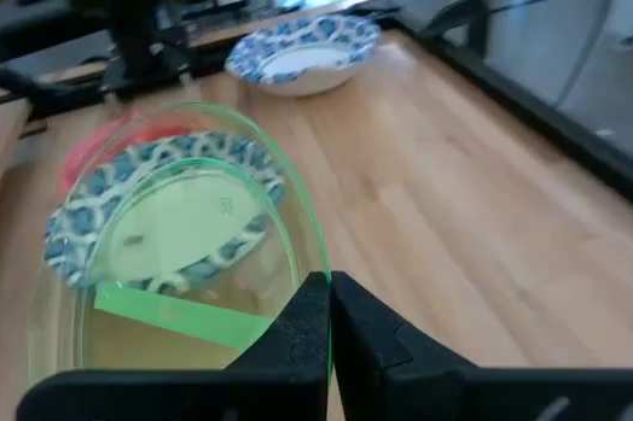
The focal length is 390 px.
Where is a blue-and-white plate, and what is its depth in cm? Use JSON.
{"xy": [301, 56], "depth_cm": 52.3}
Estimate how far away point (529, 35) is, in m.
2.312
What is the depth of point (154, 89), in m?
0.546
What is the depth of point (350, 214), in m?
0.311
